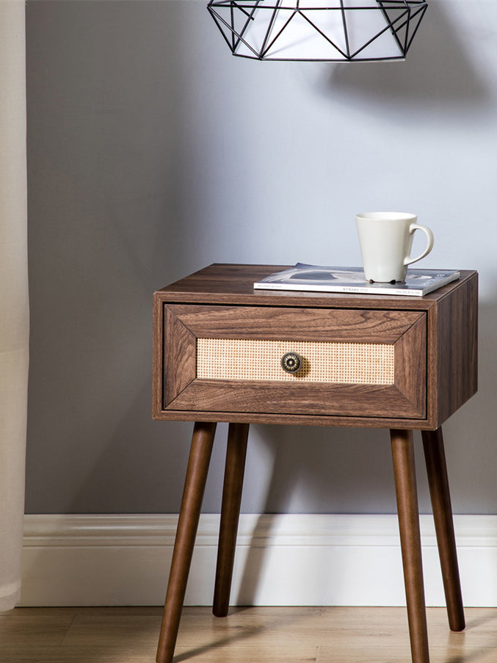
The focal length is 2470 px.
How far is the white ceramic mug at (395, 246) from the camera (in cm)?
350.7
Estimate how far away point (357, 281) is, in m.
3.524
